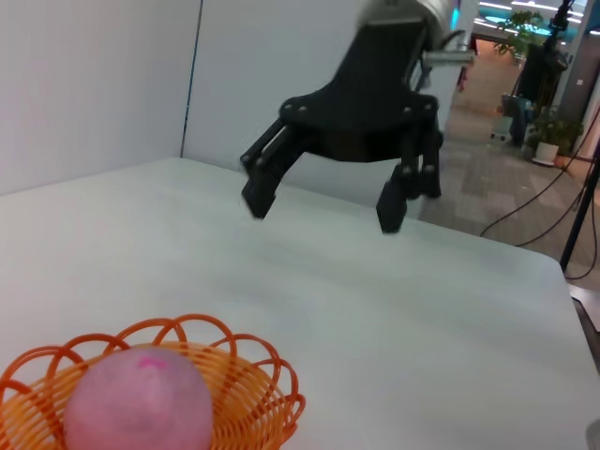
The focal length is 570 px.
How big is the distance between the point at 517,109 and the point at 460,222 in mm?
1941

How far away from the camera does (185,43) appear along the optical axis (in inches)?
32.07

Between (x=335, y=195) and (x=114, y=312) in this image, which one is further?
(x=335, y=195)

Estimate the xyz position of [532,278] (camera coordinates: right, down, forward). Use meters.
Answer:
(0.260, 0.056, 0.628)

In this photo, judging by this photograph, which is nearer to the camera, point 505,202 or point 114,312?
point 114,312

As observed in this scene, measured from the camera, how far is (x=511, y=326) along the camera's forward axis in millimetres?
498

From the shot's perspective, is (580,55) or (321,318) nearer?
(321,318)

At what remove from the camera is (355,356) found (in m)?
0.401

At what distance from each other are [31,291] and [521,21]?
4359 millimetres

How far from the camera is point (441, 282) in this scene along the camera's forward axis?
570 millimetres

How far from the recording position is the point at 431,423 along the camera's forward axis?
0.344 meters

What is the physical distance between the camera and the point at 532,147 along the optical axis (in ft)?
14.786

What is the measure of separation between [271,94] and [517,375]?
0.551 m

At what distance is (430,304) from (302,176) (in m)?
0.387

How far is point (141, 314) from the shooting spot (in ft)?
1.317

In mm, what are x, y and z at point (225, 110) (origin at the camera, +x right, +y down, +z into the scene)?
(-103, -177, 860)

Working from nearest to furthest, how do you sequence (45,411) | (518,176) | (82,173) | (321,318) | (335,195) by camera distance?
1. (45,411)
2. (321,318)
3. (82,173)
4. (335,195)
5. (518,176)

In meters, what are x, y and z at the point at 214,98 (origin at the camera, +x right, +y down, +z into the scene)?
(-0.119, -0.194, 0.860)

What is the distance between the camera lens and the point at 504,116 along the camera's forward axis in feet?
14.668

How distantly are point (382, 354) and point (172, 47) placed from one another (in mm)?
555

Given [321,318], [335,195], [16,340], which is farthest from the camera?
[335,195]

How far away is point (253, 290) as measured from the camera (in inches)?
18.59

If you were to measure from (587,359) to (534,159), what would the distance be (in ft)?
14.678
